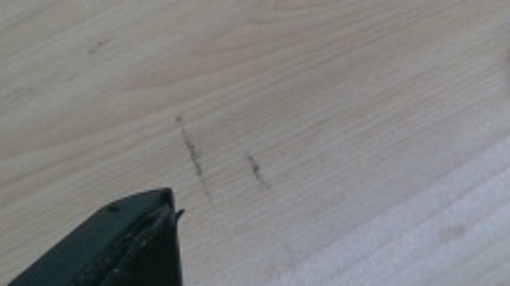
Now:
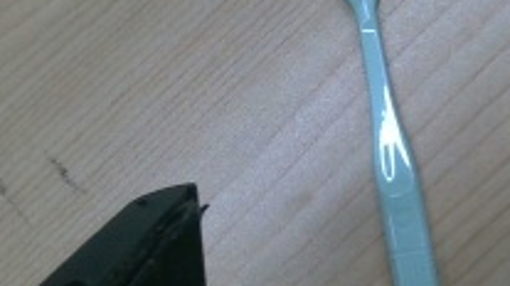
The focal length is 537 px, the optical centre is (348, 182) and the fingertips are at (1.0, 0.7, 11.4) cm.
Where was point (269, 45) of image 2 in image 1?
[453, 109]
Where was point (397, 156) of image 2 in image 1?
out of view
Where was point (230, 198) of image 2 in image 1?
[395, 216]
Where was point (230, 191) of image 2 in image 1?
[396, 210]
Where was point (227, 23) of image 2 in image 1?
[423, 87]
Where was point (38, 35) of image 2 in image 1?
[269, 67]
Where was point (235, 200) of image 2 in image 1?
[398, 219]
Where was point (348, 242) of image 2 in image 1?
[490, 274]
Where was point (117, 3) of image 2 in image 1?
[338, 58]
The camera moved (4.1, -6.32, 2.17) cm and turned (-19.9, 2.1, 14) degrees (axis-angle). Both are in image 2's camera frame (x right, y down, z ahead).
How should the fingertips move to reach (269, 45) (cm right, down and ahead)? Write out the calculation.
In image 1: (453, 109)
Lens distortion: small
Without the rotation = (453, 109) rotated by (19.9, -2.1, -14) degrees = (397, -121)
Shift in y = -121 - 45 = -166 px
Pixels from centre = -121 - 182 = -303 px
Depth = (focal length * move down - pixels from centre * move ahead) / shift = (537 * (-6.32) - (-303) * 2.17) / (-166) = (-3393.84 - (-657.51)) / (-166) = -2736.33 / (-166) = 16.5 cm
Right of the camera = (x - centre x) * depth / focal length = (269 - 348) * 16.5 / 537 = -2.4 cm
Down from the camera = (y - centre y) * depth / focal length = (45 - 182) * 16.5 / 537 = -4.2 cm
From the fingertips = (right, down, depth) - fingertips = (-2.4, -4.2, 16.5) - (1.0, 0.7, 11.4) = (-3.4, -4.9, 5.1) cm
Between the fingers? no
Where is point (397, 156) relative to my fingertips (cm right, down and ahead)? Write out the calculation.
In image 1: out of view, so can't triangulate
Depth by eye ~ 15.8 cm
Right of the camera = (x - centre x) * depth / focal length = (397 - 348) * 15.8 / 537 = 1.4 cm
Down from the camera = (y - centre y) * depth / focal length = (156 - 182) * 15.8 / 537 = -0.8 cm
From the fingertips = (right, down, depth) - fingertips = (1.4, -0.8, 15.8) - (1.0, 0.7, 11.4) = (0.4, -1.5, 4.4) cm
Between the fingers? no
